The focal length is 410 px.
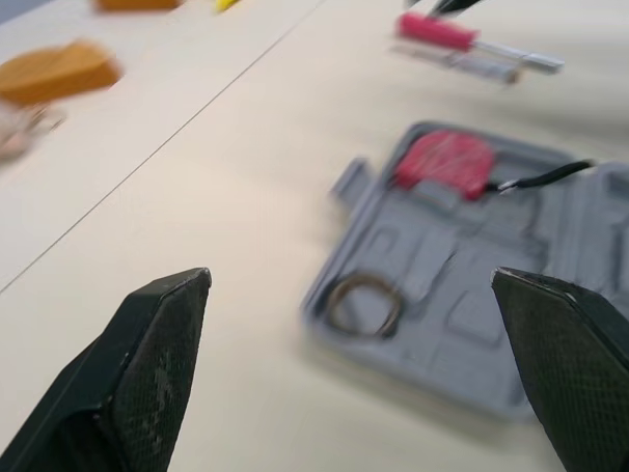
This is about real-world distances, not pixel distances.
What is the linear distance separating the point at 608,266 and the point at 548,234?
37 millimetres

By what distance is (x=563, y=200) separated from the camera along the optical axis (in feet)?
0.837

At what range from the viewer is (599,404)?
0.063 m

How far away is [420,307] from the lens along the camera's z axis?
21.4 centimetres

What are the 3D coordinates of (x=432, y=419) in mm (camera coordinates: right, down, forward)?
(54, 85, 185)

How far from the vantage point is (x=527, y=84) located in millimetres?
363

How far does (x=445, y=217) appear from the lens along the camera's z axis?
25.1 centimetres

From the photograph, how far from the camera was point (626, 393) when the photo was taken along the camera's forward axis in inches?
2.29

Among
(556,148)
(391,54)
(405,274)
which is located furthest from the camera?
(391,54)

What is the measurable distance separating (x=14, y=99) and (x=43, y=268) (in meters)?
0.262

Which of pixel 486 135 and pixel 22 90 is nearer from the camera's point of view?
pixel 486 135

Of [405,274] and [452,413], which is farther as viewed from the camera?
[405,274]

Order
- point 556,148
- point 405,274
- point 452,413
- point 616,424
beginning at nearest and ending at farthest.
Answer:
point 616,424 < point 452,413 < point 405,274 < point 556,148

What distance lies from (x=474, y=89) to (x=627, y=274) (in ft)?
0.698

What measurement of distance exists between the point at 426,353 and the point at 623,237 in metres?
0.136

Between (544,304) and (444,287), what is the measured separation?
0.485 ft

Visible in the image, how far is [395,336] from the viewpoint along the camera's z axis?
206 mm

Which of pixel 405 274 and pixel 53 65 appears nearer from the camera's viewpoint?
pixel 405 274

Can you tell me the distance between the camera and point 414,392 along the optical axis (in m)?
0.194

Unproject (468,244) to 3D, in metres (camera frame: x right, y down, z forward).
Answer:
(0.092, 0.005, 0.241)

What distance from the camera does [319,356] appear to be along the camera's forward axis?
0.683ft

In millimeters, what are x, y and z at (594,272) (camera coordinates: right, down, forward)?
(148, 19, 211)

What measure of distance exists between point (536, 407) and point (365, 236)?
0.166m
